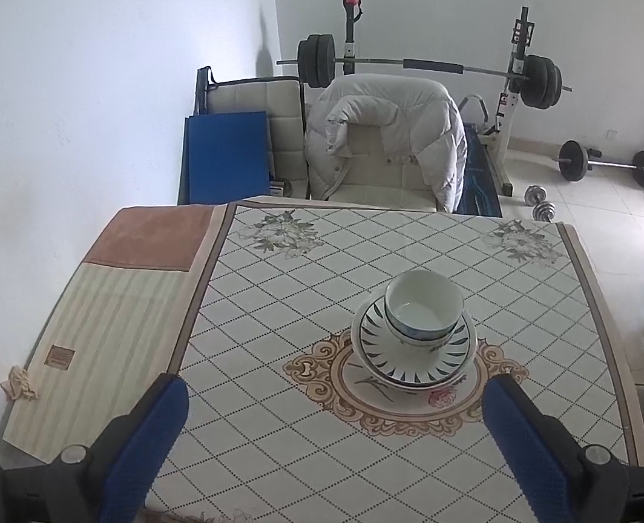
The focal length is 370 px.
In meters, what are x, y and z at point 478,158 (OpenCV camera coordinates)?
(0.868, -0.577, 1.889)

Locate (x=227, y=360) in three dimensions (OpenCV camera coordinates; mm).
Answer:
(-157, 163, 588)

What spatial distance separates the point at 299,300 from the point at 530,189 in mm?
1765

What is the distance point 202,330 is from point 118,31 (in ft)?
2.628

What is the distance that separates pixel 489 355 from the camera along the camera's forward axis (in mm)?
561

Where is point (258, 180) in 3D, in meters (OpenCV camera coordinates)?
(-0.218, -0.278, 1.245)

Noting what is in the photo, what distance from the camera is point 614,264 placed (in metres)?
1.551

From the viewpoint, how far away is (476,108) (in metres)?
2.067

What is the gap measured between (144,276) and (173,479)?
0.436 meters

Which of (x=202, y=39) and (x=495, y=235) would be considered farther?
(x=202, y=39)

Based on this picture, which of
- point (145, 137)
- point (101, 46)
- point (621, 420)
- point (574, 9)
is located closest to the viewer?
point (621, 420)

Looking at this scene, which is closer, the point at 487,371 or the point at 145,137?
the point at 487,371

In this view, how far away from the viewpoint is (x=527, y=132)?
2.224m

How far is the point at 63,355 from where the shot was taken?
598 millimetres

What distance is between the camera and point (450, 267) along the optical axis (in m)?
0.696

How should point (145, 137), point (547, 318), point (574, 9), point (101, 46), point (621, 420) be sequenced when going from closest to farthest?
1. point (621, 420)
2. point (547, 318)
3. point (101, 46)
4. point (145, 137)
5. point (574, 9)

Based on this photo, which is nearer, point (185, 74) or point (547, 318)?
point (547, 318)

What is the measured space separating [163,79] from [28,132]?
56.4cm

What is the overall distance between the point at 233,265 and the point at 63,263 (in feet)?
1.369

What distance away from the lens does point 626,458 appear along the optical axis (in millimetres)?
387

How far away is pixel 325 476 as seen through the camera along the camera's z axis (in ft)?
1.478

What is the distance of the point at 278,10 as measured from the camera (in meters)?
1.916

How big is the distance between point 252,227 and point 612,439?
82.4cm
